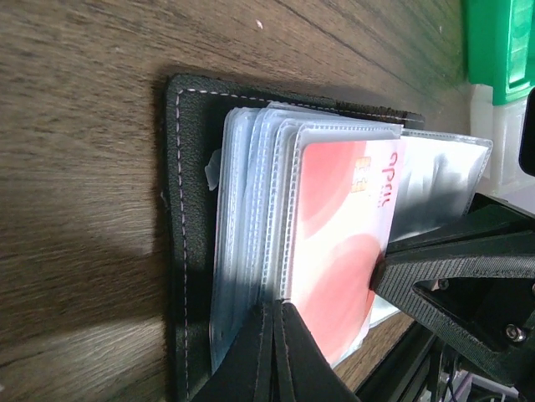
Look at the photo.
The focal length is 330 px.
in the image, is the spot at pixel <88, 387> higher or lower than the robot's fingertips lower
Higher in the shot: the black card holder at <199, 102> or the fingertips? the black card holder at <199, 102>
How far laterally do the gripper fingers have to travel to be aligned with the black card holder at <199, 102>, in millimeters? 18 mm left
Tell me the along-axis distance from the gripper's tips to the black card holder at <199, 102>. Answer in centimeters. 0.9 cm
